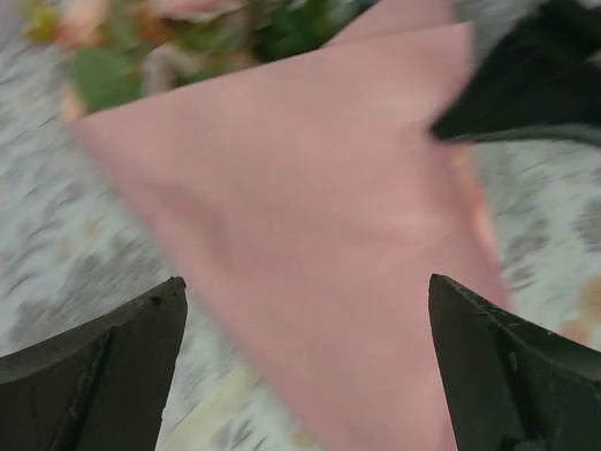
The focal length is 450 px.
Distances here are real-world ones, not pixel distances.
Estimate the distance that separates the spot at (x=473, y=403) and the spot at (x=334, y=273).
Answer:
22.1 centimeters
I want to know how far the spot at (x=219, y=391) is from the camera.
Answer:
36.3 centimeters
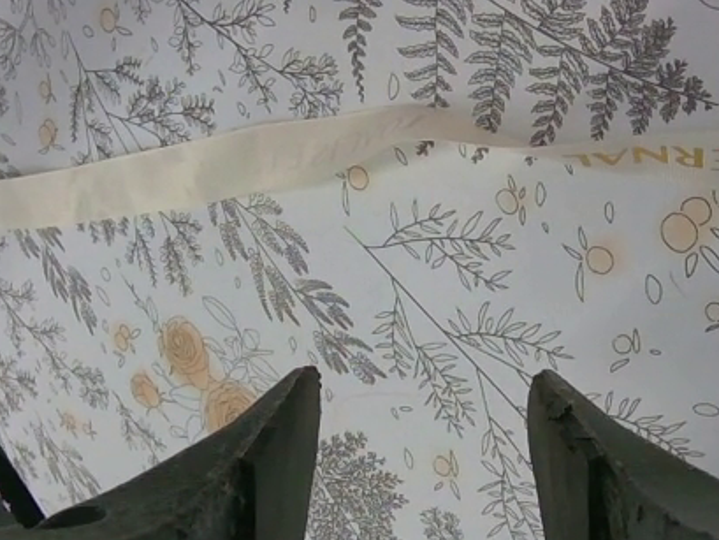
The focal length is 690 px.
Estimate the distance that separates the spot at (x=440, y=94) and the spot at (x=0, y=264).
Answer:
27.1 centimeters
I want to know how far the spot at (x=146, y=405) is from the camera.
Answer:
33.5 centimeters
